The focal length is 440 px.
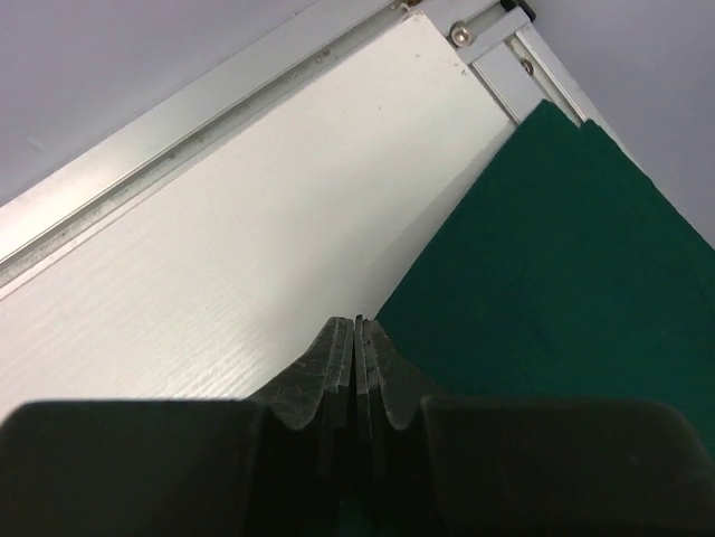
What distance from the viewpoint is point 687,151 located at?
21.7cm

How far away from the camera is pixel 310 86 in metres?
0.187

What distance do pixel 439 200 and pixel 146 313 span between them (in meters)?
0.129

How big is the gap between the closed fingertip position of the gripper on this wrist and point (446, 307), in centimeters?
4.9

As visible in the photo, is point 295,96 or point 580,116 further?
point 580,116

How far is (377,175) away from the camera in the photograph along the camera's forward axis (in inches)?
7.40

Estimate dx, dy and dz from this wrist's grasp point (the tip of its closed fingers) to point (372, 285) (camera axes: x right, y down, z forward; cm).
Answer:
(1.0, -1.1, 3.5)

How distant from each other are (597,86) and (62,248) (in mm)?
271

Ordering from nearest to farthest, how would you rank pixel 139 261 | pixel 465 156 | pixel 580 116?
pixel 139 261 < pixel 465 156 < pixel 580 116

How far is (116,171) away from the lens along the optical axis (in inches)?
7.15

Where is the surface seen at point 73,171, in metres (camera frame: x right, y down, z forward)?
(-0.114, -0.039, 0.177)

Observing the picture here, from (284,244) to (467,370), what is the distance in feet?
0.295

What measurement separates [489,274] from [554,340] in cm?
3.9

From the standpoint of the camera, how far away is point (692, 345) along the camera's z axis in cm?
19.4

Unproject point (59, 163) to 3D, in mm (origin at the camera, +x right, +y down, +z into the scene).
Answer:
(-123, -43, 181)

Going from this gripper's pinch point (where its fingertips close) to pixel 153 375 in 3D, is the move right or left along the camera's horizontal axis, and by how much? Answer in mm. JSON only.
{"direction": "left", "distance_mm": 76}

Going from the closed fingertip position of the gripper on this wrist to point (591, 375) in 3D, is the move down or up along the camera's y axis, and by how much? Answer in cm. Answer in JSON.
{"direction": "down", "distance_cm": 2.7}

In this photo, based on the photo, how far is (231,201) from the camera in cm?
18.0

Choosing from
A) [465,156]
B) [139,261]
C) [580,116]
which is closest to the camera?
[139,261]

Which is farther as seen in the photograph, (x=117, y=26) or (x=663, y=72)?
(x=663, y=72)

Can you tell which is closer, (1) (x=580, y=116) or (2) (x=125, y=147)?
(2) (x=125, y=147)

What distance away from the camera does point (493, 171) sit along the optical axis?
0.629 feet

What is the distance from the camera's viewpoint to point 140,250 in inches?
6.79

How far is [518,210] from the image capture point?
189mm

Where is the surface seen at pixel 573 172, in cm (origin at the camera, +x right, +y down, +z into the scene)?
(9.8, -4.2, 19.6)

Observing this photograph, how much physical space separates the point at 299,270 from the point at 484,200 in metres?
0.084

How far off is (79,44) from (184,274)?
4.09 inches
